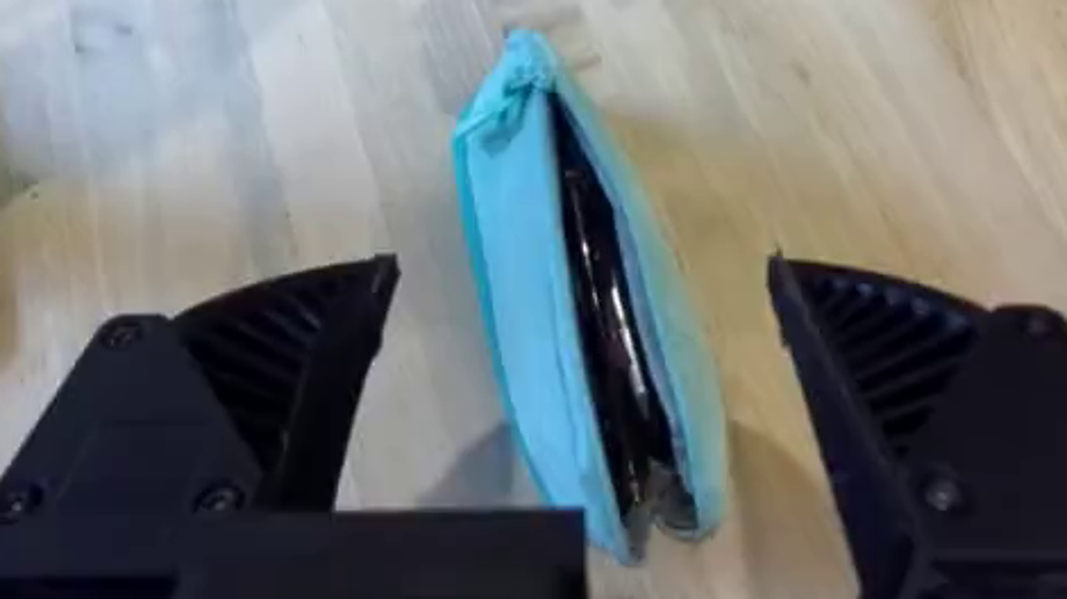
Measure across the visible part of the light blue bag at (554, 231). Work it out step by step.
Physical size: about 21.2 cm
Edges: (495, 66), (658, 523)
Size in the image = sqrt((658 - 495)^2 + (523 - 66)^2) = 485 px
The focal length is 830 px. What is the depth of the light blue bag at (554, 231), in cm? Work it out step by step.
Distance = focal length * physical size / size in the image = 830 * 21.2 / 485 = 36.3 cm
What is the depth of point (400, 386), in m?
0.39
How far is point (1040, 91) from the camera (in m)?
0.45
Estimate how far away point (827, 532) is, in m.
0.37
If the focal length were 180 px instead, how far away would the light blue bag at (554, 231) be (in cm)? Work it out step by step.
Distance = focal length * physical size / size in the image = 180 * 21.2 / 485 = 7.9 cm
